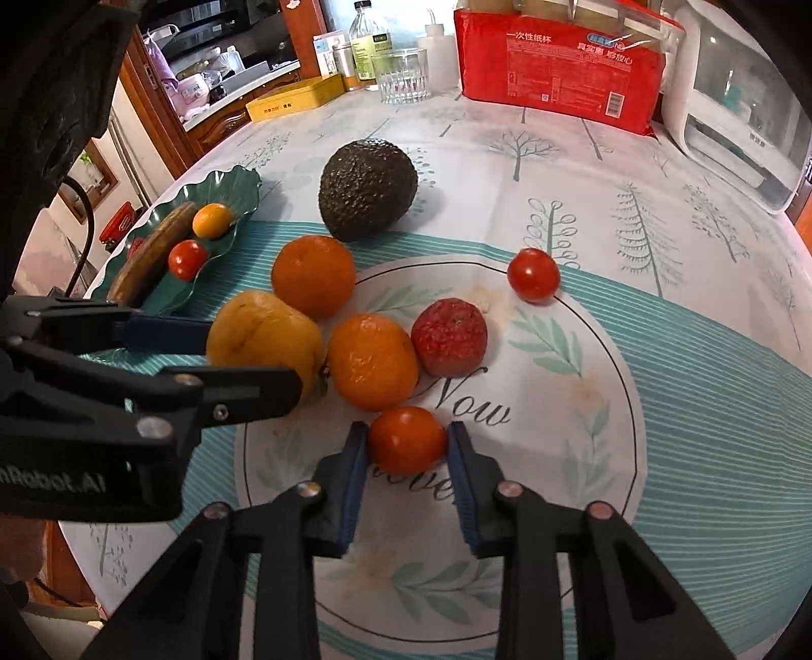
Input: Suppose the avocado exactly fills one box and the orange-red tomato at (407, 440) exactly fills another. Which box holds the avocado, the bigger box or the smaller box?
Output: The bigger box.
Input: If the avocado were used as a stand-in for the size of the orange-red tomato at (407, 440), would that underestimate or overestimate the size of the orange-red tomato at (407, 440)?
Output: Overestimate.
